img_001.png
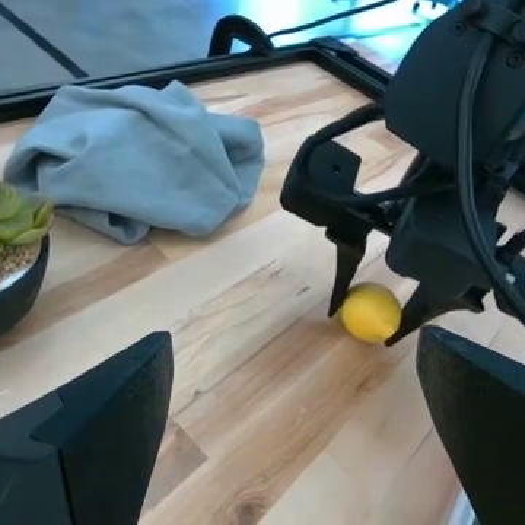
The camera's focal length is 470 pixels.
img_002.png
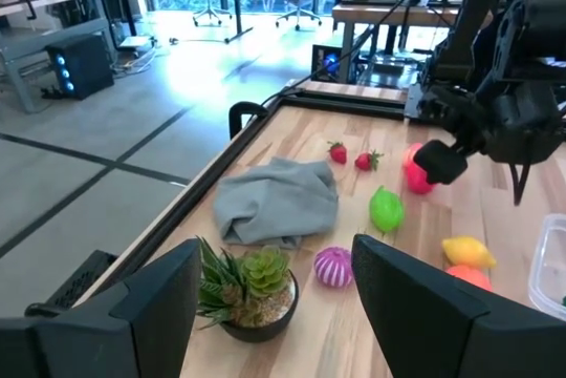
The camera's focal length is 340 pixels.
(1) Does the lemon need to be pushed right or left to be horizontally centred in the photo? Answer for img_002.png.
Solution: left
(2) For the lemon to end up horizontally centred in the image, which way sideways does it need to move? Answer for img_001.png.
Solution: left
